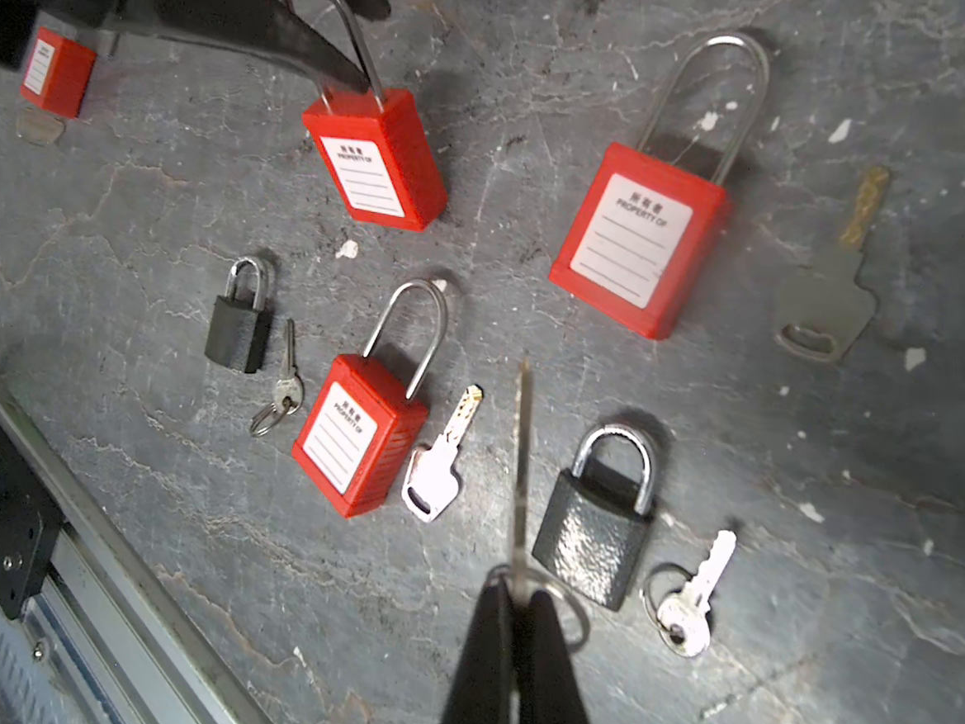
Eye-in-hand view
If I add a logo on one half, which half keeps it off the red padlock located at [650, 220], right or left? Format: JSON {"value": "left"}
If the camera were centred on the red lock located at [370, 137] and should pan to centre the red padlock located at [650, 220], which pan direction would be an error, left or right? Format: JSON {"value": "left"}
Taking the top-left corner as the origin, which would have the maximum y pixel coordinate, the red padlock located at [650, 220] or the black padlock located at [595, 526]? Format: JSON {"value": "the black padlock"}
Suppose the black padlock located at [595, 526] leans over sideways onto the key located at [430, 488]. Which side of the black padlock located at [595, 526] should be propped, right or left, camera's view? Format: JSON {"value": "left"}
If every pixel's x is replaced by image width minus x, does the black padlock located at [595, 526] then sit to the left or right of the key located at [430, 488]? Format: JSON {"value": "left"}
